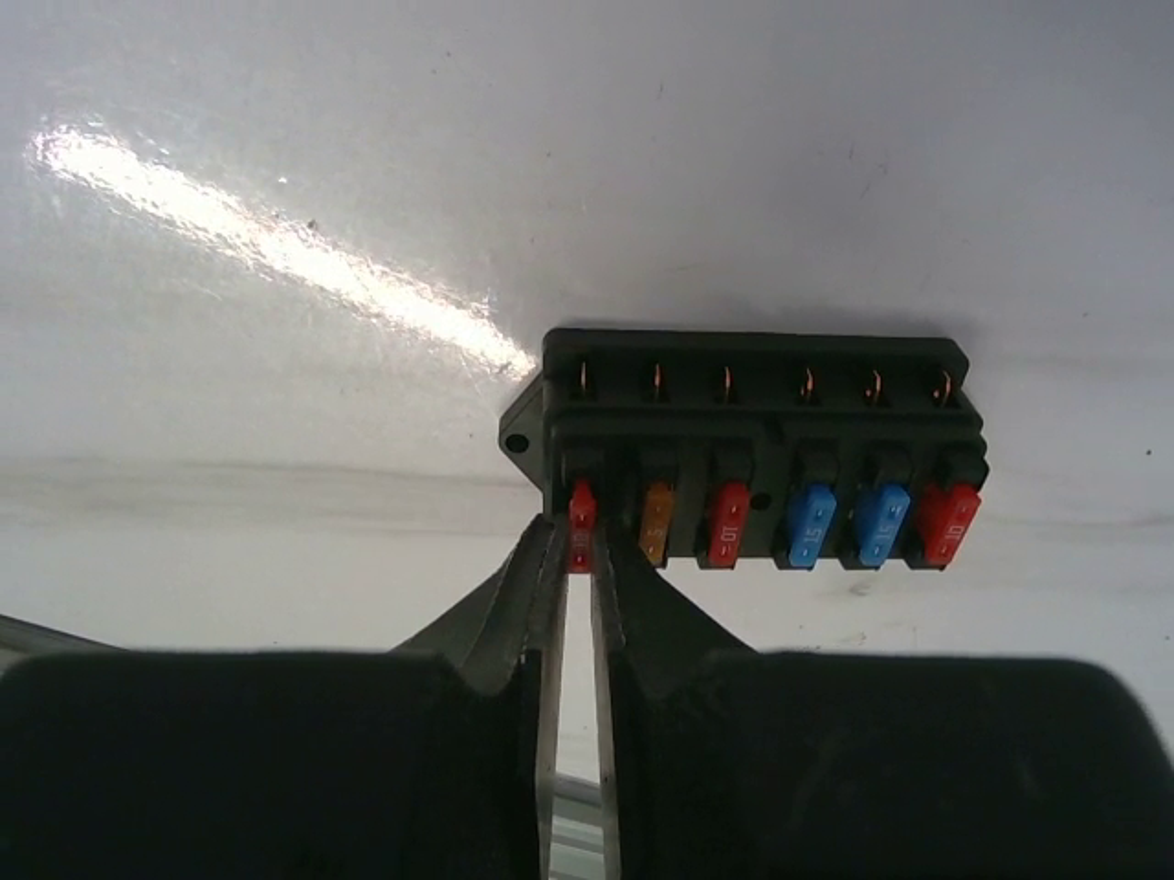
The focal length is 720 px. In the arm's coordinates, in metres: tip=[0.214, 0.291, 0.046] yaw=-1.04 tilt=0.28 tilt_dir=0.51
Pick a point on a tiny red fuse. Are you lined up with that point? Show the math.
Tiny red fuse: at (580, 512)
Where the gripper would land: (565, 510)
Offset right in the image ≈ 0.003 m
Offset up in the image ≈ 0.004 m
Image right, in the arm's axes = (cos(yaw), sin(yaw)) = (cos(-1.04), sin(-1.04)) = (0.506, -0.862)
Image up, in the arm's axes = (-sin(yaw), cos(yaw)) = (0.862, 0.506)
Move = offset right * image right + offset up * image up = 0.003 * (0.506, -0.862) + 0.004 * (0.862, 0.506) = (0.005, -0.001) m
Target = tip + move = (0.214, 0.291) + (0.005, -0.001) = (0.219, 0.290) m
Distance to move = sqrt(0.005^2 + (-0.001)^2) = 0.005 m
Lined up (within 0.02 m)? 0.005 < 0.02, so yes
